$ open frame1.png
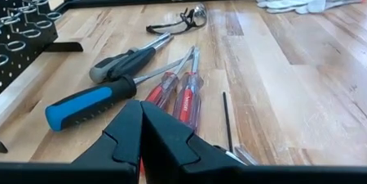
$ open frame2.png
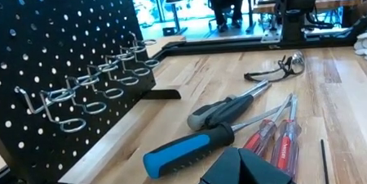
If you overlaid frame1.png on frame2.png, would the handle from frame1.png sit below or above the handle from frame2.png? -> Above.
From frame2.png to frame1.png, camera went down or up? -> Down.
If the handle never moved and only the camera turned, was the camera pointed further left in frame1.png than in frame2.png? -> No.
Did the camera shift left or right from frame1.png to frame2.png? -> Left.
